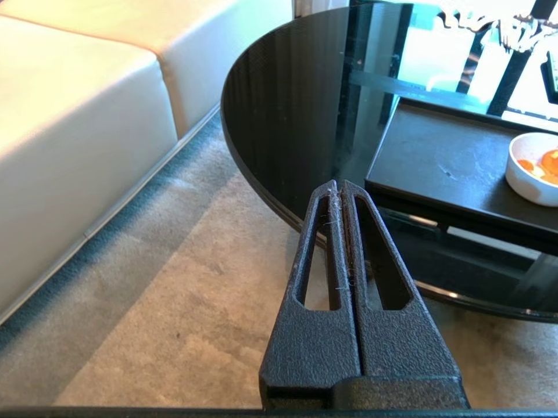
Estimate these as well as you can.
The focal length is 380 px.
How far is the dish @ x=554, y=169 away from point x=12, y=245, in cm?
90.4 centimeters.
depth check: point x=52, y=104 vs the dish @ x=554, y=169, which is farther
Point x=52, y=104.
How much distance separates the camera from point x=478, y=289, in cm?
41.2 centimeters.
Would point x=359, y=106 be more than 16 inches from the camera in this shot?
Yes.
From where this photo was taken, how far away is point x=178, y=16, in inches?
40.6 inches.
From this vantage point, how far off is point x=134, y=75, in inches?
34.2 inches.
